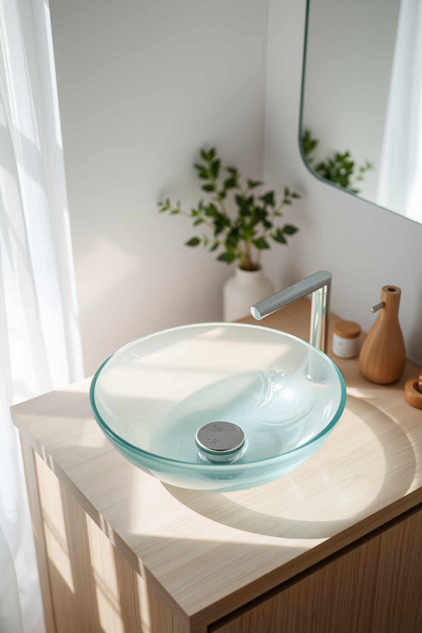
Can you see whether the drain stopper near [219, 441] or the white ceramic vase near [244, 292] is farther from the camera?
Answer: My answer is the white ceramic vase.
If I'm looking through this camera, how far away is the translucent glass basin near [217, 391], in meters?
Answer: Roughly 1.559 m from the viewpoint.
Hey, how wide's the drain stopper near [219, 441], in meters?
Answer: Roughly 0.073 m.
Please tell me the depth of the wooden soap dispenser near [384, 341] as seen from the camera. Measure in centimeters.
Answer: Estimated at 158.2 cm.
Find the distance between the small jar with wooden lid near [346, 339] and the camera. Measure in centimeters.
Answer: About 167.0 cm.
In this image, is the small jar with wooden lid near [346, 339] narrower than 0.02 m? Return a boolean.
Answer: false
